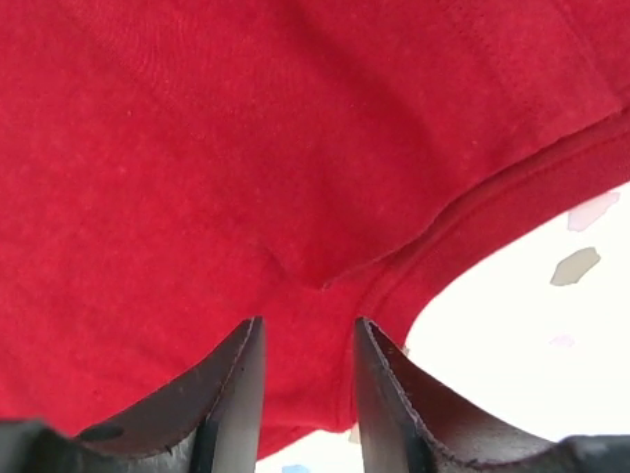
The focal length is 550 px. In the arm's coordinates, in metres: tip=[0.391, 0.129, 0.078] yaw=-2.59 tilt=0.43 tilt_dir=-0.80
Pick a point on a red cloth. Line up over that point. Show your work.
Red cloth: at (145, 136)
Spot straight below the gripper: (320, 261)
Offset right in the image ≈ -0.066 m
Offset up in the image ≈ 0.036 m
Image right, in the arm's axes = (cos(yaw), sin(yaw)) = (cos(-2.59), sin(-2.59)) = (-0.852, -0.524)
Image up, in the arm's axes = (-sin(yaw), cos(yaw)) = (0.524, -0.852)
Move = offset right × image right + offset up × image up = -0.066 × (-0.852, -0.524) + 0.036 × (0.524, -0.852) = (0.075, 0.004) m
Goal = tip + move = (0.391, 0.129) + (0.075, 0.004) = (0.466, 0.133) m
Distance to move = √(0.075² + 0.004²) = 0.075 m
Lined up to begin with (within 0.02 m)? 0.075 ≥ 0.02, so no
